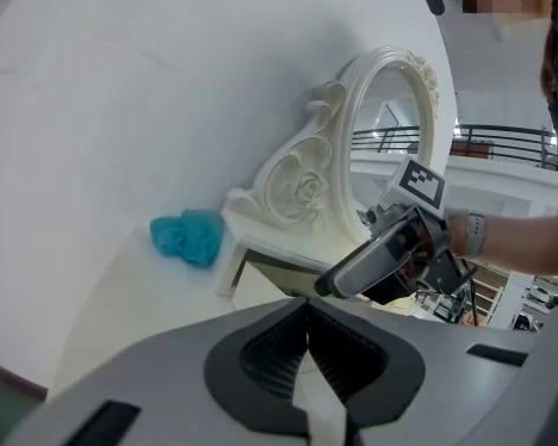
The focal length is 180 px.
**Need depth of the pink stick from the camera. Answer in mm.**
The camera can't see the pink stick from here.

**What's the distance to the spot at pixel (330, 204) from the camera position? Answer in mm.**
387 millimeters

